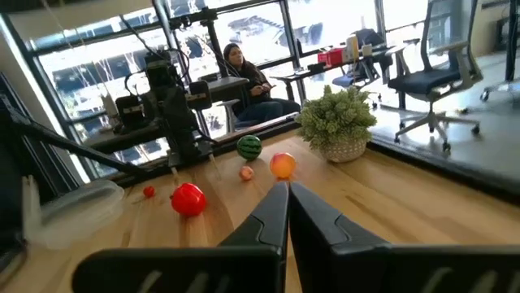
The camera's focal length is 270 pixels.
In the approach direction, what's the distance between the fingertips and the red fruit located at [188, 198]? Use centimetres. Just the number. 30.8
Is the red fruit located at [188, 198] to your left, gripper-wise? Yes.
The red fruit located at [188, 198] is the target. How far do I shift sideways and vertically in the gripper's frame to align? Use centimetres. left 14.5, down 19.1
